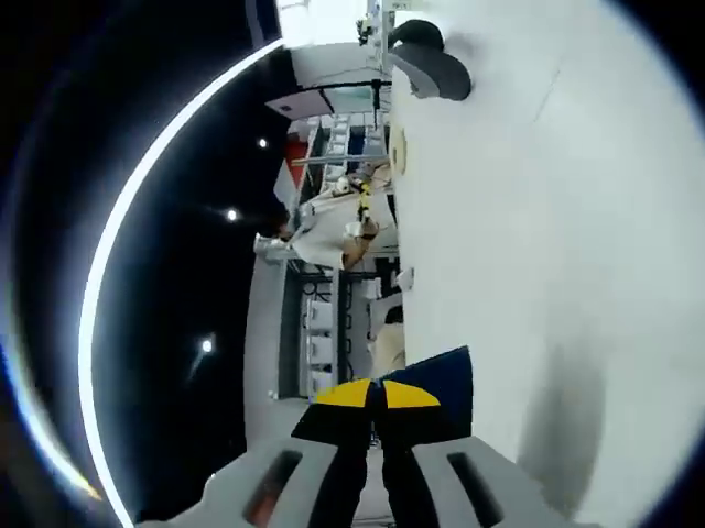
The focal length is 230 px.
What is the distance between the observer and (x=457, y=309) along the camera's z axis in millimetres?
246

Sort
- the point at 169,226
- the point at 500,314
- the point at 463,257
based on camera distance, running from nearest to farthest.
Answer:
the point at 500,314 → the point at 463,257 → the point at 169,226

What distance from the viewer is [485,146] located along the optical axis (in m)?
0.176

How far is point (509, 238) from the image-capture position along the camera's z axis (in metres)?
0.156

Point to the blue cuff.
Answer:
[441, 380]

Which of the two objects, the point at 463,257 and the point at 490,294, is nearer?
the point at 490,294

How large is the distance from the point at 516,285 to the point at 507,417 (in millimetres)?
106

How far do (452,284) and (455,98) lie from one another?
22.7 centimetres

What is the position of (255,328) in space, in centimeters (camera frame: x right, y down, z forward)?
(-121.5, 57.8, 229.1)

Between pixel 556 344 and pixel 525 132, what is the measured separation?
149 millimetres

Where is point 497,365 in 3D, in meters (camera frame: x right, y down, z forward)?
(0.109, 0.075, 0.162)

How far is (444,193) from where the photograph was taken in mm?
287

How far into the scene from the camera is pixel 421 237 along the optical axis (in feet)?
1.282

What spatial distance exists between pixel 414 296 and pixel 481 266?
0.228 m

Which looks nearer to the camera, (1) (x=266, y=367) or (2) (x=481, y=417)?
(2) (x=481, y=417)

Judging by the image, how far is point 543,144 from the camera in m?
0.103

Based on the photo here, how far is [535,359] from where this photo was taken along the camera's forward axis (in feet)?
0.389

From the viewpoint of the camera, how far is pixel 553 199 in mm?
105
